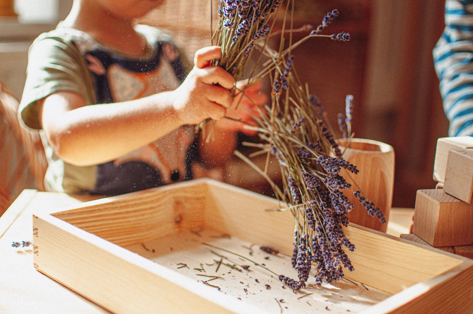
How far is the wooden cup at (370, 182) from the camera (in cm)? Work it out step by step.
Endpoints: (370, 139), (365, 226)
Physical size ≈ 12.7 cm
Apparent size = √((370 - 365)² + (226 - 139)²) = 87 px
Focal length ≈ 400 px
Depth = focal length × physical size / apparent size = 400 × 12.7 / 87 = 58.4 cm
